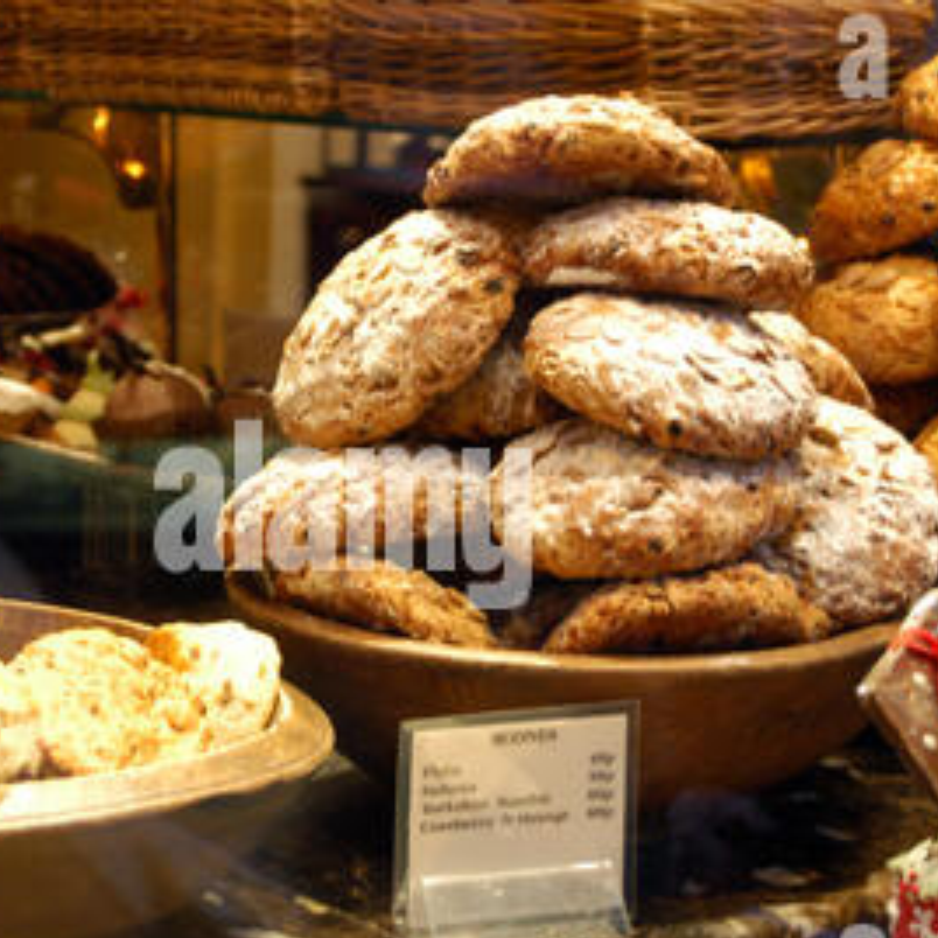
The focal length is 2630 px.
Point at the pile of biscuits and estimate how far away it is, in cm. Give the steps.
Position in the image: (586, 411)
Edges: (285, 362), (929, 474)
Apparent size = sqrt((929 - 285)^2 + (474 - 362)^2) = 654 px
Real size: about 25.4 cm
Distance = focal length * real size / apparent size = 2630 * 25.4 / 654 = 102.1 cm
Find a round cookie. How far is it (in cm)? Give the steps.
Position in the image: (575, 155)
Edges: (439, 159), (719, 152)
Apparent size = sqrt((719 - 439)^2 + (159 - 152)^2) = 280 px
Real size: about 10.9 cm
Distance = focal length * real size / apparent size = 2630 * 10.9 / 280 = 102.4 cm
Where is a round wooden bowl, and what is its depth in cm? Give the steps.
Position in the image: (670, 694)
Edges: (236, 610), (866, 722)
Apparent size = sqrt((866 - 236)^2 + (722 - 610)^2) = 640 px
Real size: about 24.4 cm
Distance = focal length * real size / apparent size = 2630 * 24.4 / 640 = 100.3 cm
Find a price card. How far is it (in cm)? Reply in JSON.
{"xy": [516, 834], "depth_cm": 97.3}
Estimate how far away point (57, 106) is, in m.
1.26
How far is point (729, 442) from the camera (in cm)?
99.4
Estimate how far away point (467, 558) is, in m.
1.03
